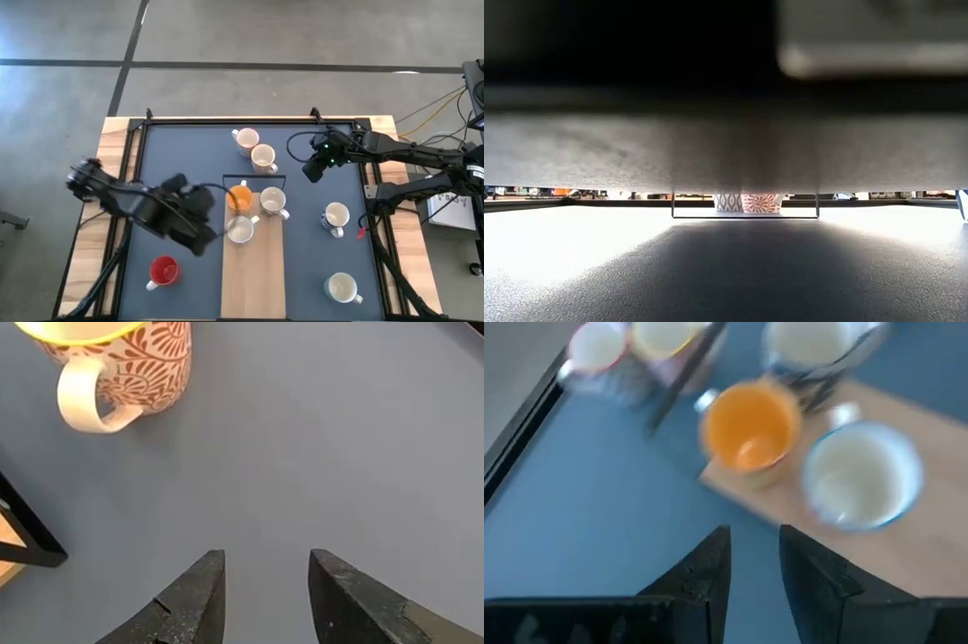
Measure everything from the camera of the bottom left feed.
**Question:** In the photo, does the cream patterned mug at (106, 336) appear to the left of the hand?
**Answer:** yes

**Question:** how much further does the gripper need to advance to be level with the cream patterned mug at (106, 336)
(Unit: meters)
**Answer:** 0.096 meters

